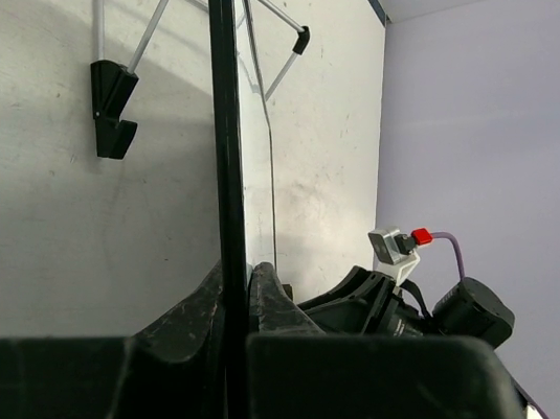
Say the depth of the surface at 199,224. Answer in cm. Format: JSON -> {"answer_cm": 40.6}
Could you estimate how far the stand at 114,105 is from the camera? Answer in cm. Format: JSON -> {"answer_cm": 29.5}
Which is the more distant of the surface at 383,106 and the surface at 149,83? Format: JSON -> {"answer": "surface at 383,106"}
